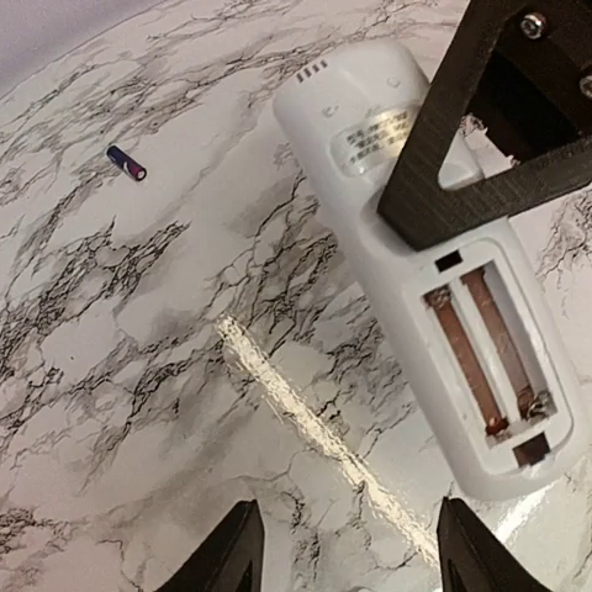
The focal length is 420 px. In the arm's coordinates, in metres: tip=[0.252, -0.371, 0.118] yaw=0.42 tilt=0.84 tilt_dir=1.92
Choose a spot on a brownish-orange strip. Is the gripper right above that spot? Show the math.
Brownish-orange strip: at (438, 299)
Going straight down, the gripper lands at: (335, 501)
Error right in the image ≈ 0.023 m
Error up in the image ≈ 0.053 m
Image right, in the arm's axes = (cos(yaw), sin(yaw)) = (cos(0.42), sin(0.42)) = (0.913, 0.408)
Image up, in the arm's axes = (-sin(yaw), cos(yaw)) = (-0.408, 0.913)
Move = error right × image right + error up × image up = 0.023 × (0.913, 0.408) + 0.053 × (-0.408, 0.913) = (-0.001, 0.058) m
New position = tip + move = (0.252, -0.371) + (-0.001, 0.058) = (0.251, -0.313) m
Distance to move = √((-0.001)² + 0.058²) = 0.058 m
Lined up (within 0.02 m)? 0.058 ≥ 0.02, so no
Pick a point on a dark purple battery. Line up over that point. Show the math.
Dark purple battery: at (117, 154)
Going straight down, the gripper lands at: (335, 501)
Error right in the image ≈ -0.160 m
Error up in the image ≈ 0.219 m
Image right, in the arm's axes = (cos(yaw), sin(yaw)) = (cos(0.42), sin(0.42)) = (0.913, 0.408)
Image up, in the arm's axes = (-sin(yaw), cos(yaw)) = (-0.408, 0.913)
Move = error right × image right + error up × image up = -0.160 × (0.913, 0.408) + 0.219 × (-0.408, 0.913) = (-0.235, 0.135) m
New position = tip + move = (0.252, -0.371) + (-0.235, 0.135) = (0.017, -0.236) m
Distance to move = √((-0.235)² + 0.135²) = 0.271 m
Lined up already (within 0.02 m)? 0.271 ≥ 0.02, so no
